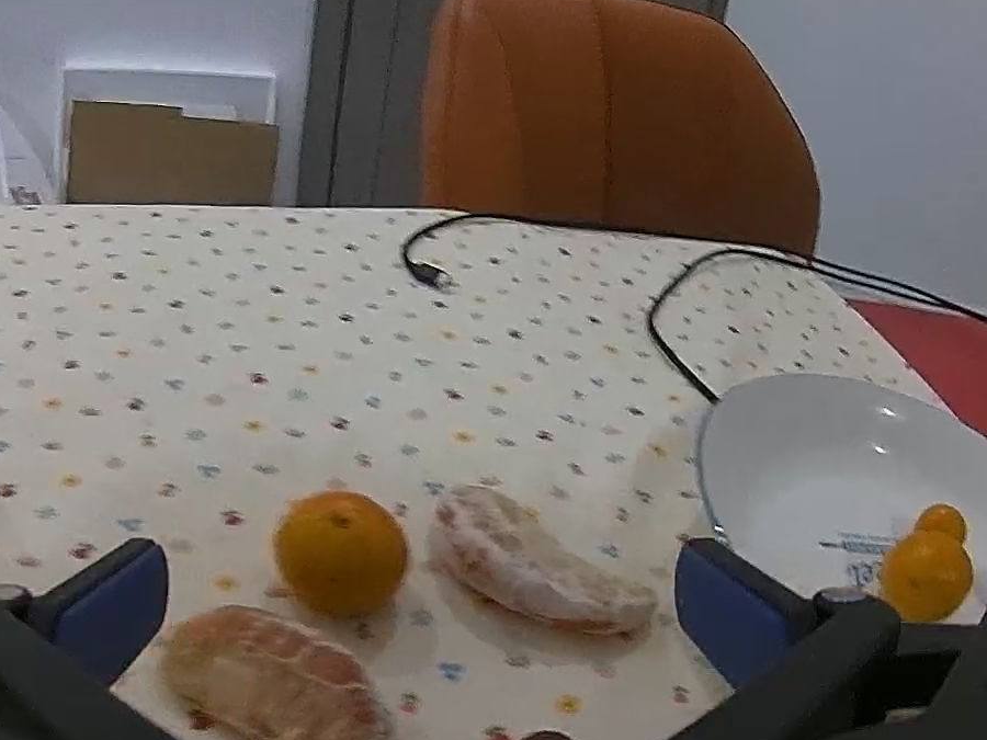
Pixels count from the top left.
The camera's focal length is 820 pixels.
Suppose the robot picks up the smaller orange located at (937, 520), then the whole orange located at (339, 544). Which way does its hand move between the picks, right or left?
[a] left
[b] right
a
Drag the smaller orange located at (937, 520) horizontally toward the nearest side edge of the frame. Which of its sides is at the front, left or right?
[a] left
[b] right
b
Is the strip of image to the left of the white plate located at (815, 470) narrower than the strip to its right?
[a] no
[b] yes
a
